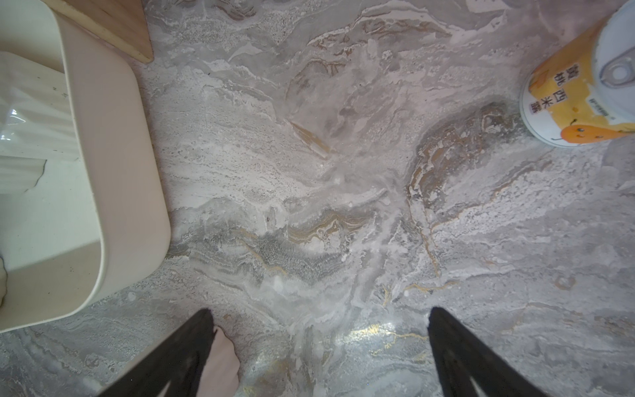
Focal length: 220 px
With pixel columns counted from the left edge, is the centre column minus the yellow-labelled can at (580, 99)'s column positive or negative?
negative
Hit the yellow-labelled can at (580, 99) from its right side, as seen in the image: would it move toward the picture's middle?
yes
